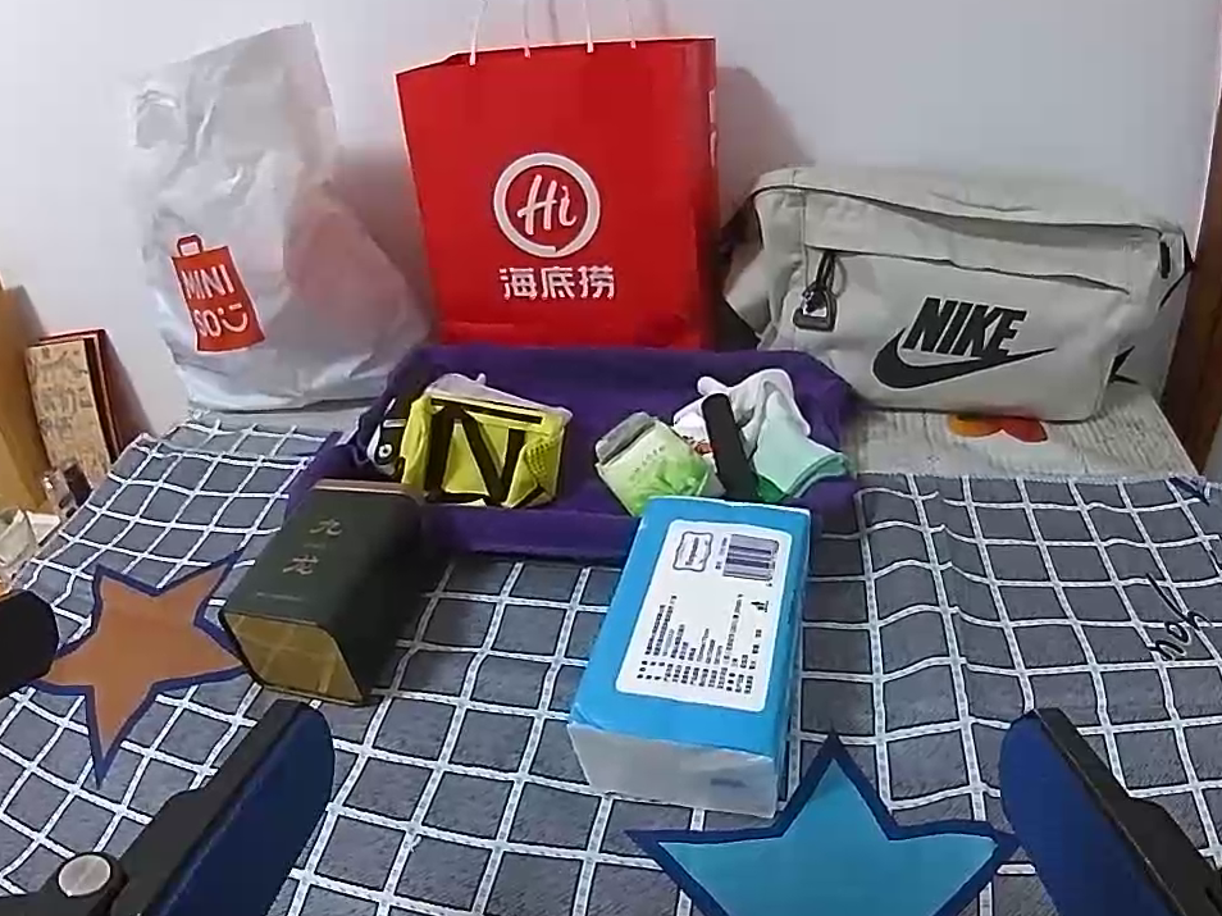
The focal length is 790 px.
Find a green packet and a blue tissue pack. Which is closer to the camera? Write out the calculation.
Green packet: at (647, 472), depth ≈ 49.5 cm
Blue tissue pack: at (698, 645), depth ≈ 34.7 cm
Comparison: 34.7 < 49.5
Answer: blue tissue pack
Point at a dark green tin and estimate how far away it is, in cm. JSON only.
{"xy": [327, 593], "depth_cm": 37.3}
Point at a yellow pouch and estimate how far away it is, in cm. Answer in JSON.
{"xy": [480, 452], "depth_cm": 51.3}
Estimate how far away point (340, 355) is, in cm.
61.4
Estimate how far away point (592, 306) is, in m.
0.62
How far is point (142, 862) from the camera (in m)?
0.07
